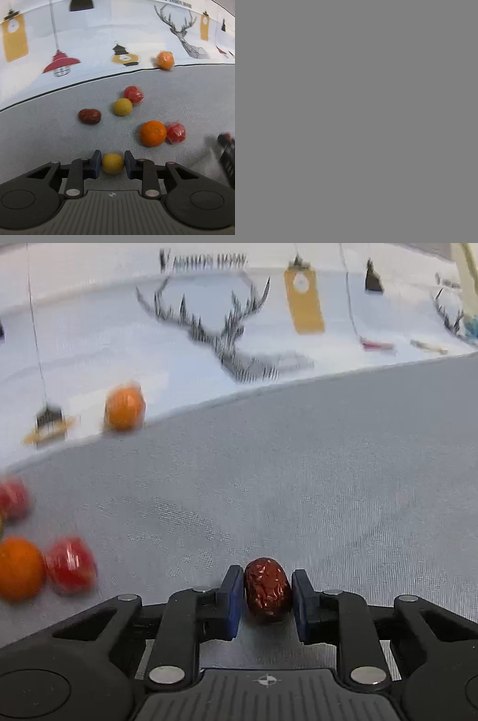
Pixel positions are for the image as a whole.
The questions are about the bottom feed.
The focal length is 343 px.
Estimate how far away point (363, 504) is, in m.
0.217
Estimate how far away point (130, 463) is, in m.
0.244
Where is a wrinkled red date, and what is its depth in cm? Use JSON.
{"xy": [267, 595], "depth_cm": 12.4}
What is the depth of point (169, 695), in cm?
5.1
